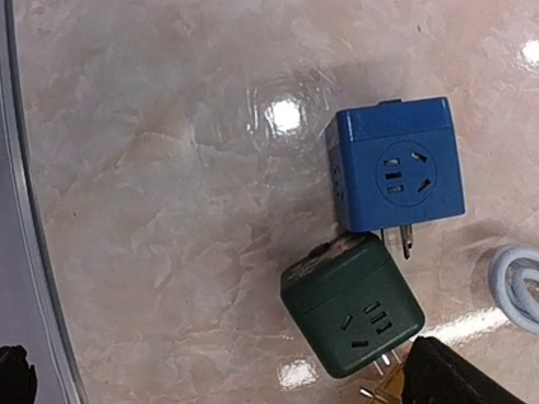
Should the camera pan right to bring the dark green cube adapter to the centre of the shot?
yes

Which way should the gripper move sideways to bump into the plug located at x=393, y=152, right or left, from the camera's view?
right

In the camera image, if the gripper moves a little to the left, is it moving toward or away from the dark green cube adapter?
away from

